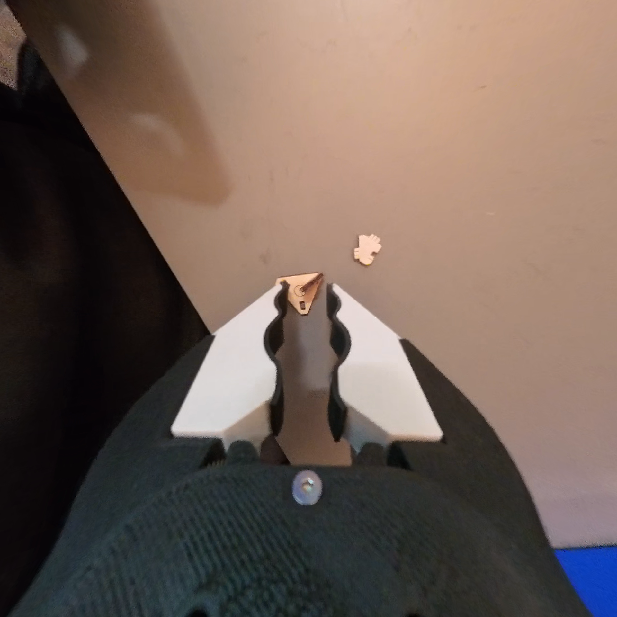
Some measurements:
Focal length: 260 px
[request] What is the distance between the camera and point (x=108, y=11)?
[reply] It's about 12.5 centimeters away.
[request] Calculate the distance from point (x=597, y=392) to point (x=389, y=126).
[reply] I'd say 21.0 centimeters.
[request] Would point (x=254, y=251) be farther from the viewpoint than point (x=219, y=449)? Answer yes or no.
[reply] Yes.
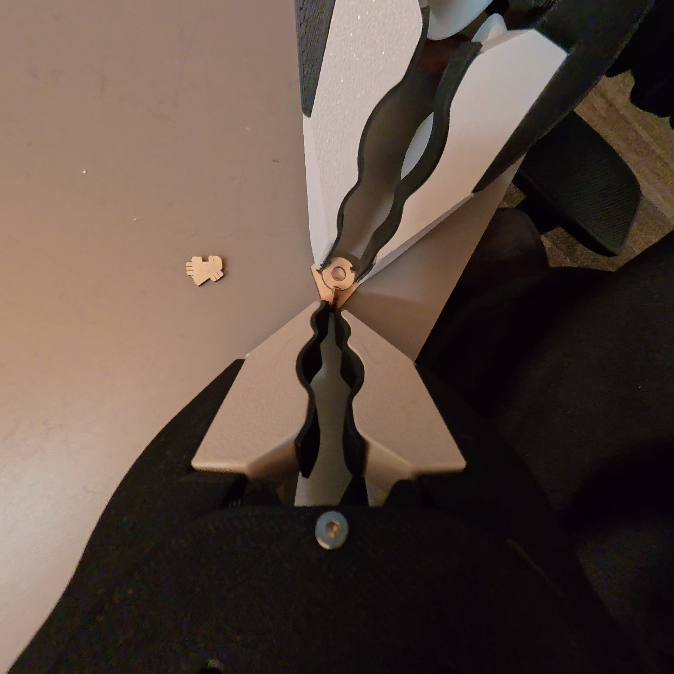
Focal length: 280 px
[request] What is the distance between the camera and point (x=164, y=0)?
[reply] It's about 14.0 centimeters away.
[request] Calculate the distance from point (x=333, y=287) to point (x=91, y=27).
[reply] I'd say 16.5 centimeters.
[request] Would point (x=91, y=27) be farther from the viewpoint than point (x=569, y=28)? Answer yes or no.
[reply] Yes.
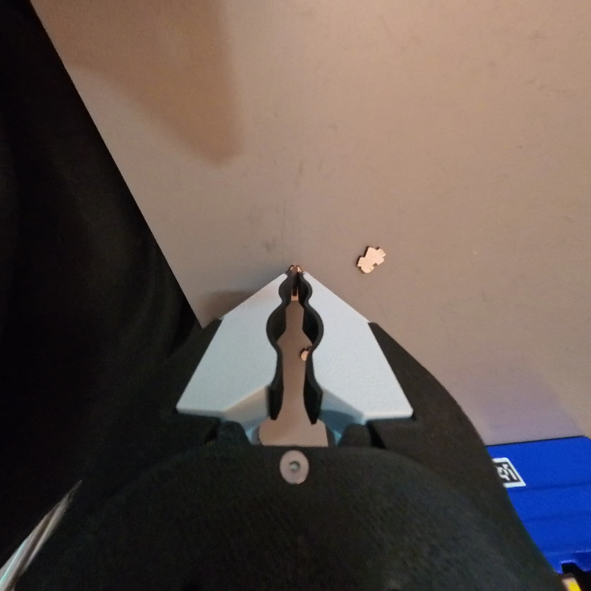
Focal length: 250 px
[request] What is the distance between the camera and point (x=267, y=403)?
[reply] It's about 7.0 centimeters away.
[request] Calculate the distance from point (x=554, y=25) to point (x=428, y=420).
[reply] I'd say 15.7 centimeters.
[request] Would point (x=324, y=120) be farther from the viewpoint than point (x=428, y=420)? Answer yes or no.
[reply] Yes.
